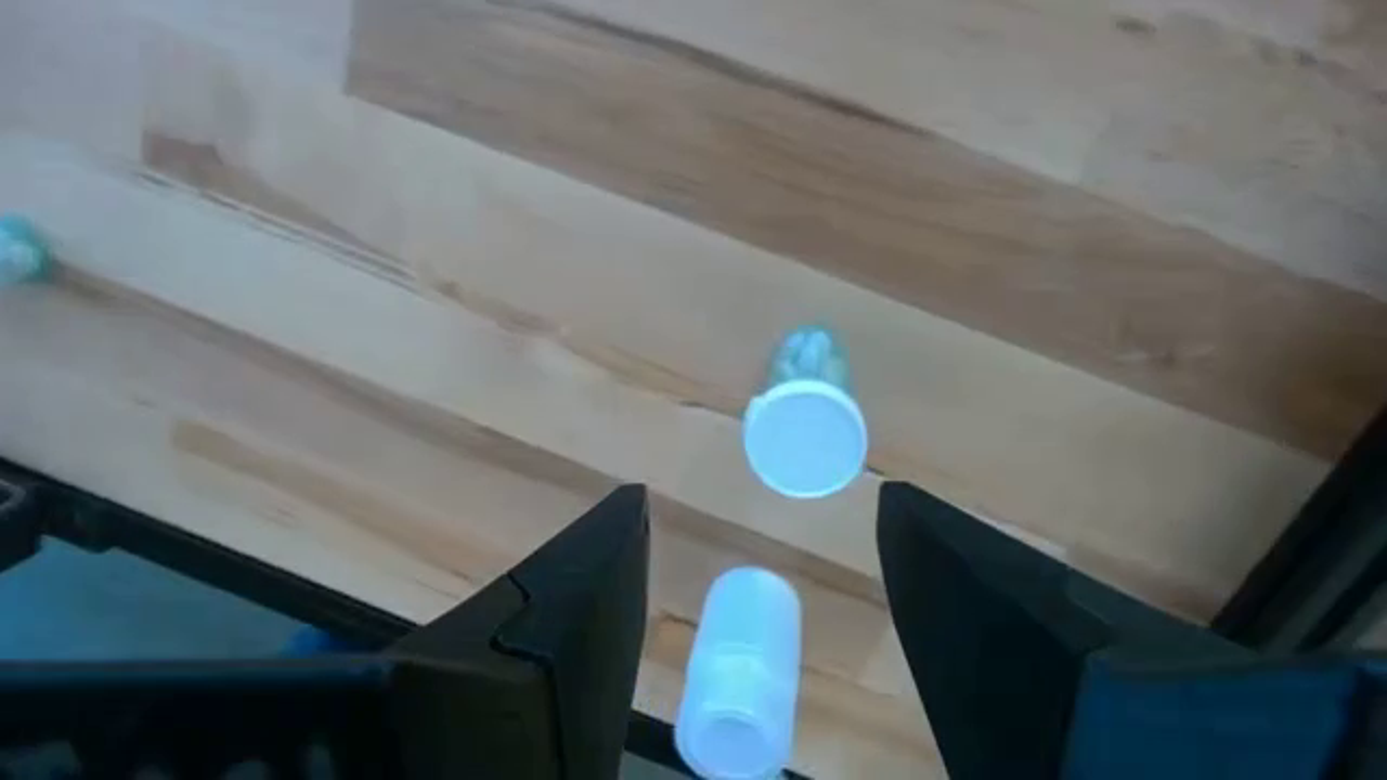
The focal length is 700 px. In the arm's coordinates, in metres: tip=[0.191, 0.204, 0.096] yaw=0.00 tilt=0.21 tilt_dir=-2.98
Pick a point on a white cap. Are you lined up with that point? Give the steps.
White cap: at (802, 423)
Where the gripper would land: (799, 400)
Gap right in the image ≈ 0.001 m
Gap up in the image ≈ -0.005 m
Image right, in the arm's axes = (cos(yaw), sin(yaw)) = (cos(0.00), sin(0.00)) = (1.000, 0.000)
Image up, in the arm's axes = (-sin(yaw), cos(yaw)) = (0.000, 1.000)
Move = gap right × image right + gap up × image up = 0.001 × (1.000, 0.000) + (-0.005) × (0.000, 1.000) = (0.001, -0.005) m
Target = tip + move = (0.191, 0.204) + (0.001, -0.005) = (0.192, 0.199) m
Length of the move = √(0.001² + (-0.005)²) = 0.005 m
Lined up (within 0.02 m)? 0.005 < 0.02, so yes
